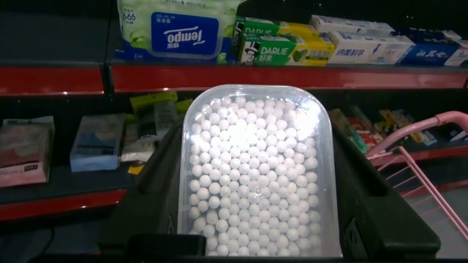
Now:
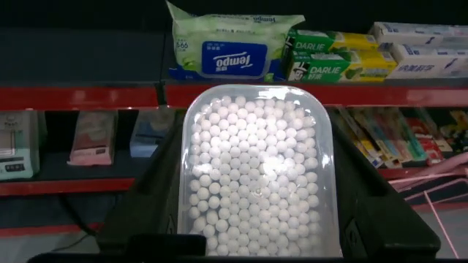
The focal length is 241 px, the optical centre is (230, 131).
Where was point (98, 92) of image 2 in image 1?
[27, 73]
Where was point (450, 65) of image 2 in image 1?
[376, 50]
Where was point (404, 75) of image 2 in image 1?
[341, 60]
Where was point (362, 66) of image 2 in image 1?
[306, 48]
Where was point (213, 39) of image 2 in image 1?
[163, 10]
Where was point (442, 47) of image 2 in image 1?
[368, 35]
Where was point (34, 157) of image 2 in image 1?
out of view
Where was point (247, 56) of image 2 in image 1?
[199, 31]
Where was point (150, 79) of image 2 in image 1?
[93, 60]
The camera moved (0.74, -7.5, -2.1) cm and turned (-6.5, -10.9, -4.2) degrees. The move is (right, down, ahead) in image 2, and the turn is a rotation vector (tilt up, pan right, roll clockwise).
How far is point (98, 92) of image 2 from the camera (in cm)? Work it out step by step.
In image 1: (27, 73)
Lens distortion: small
With the camera's turn undone = (27, 73) rotated by (6.5, 10.9, 4.2) degrees = (95, 40)
Shift in y = 40 − 92 = -52 px
Pixels from centre = 40 − 131 = -91 px
Depth = (focal length × move down − pixels from centre × move ahead) / shift = (241 × (-7.5) − (-91) × (-2.1)) / (-52) = (-1807.5 − 191.1) / (-52) = -1998.6 / (-52) = 38.4 cm
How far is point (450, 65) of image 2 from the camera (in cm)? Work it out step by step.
In image 1: (376, 50)
Lens distortion: small
With the camera's turn undone = (376, 50) rotated by (6.5, 10.9, 4.2) degrees = (466, 17)
Shift in y = 17 − 65 = -48 px
Pixels from centre = 17 − 131 = -114 px
Depth = (focal length × move down − pixels from centre × move ahead) / shift = (241 × (-7.5) − (-114) × (-2.1)) / (-48) = (-1807.5 − 239.4) / (-48) = -2046.9 / (-48) = 42.6 cm
